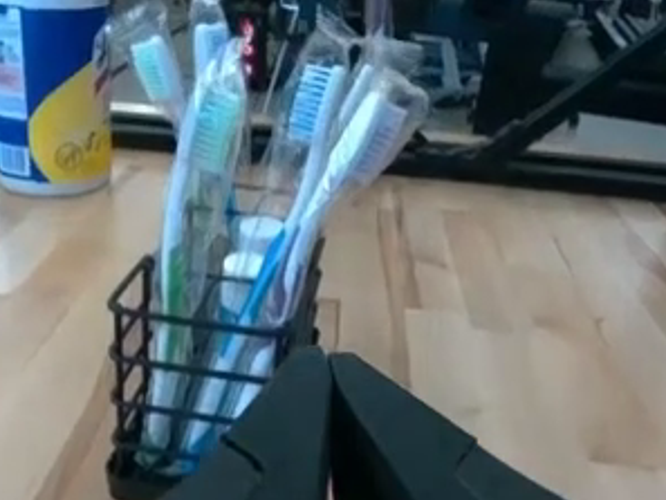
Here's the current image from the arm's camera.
Query: Which is more close to camera, the spot at pixel (25, 142) or the spot at pixel (164, 375)? Answer in a sentence.
Result: Depth-wise, of the spot at pixel (25, 142) and the spot at pixel (164, 375), the nearer is the spot at pixel (164, 375).
Query: how far away is the basket near (211, 371) from the camera in this shot
Roughly is fine. Answer in a sentence.
Result: Relative to the camera, the basket near (211, 371) sits at a depth of 12 in.
Query: distance camera the spot at pixel (52, 413)
Roughly is fine. Answer in a sentence.
Result: The camera is separated from the spot at pixel (52, 413) by 15 in.
Query: I'd like to know which is nearer the camera: the spot at pixel (463, 184) or the spot at pixel (223, 117). Answer in a sentence.
Result: From the camera's viewpoint, the closer of the spot at pixel (463, 184) and the spot at pixel (223, 117) is the spot at pixel (223, 117).
Query: In this image, which is closer: the spot at pixel (216, 480) or the spot at pixel (631, 397)? Answer in a sentence.
Result: In this photo, of the spot at pixel (216, 480) and the spot at pixel (631, 397), the one closer to the camera is the spot at pixel (216, 480).
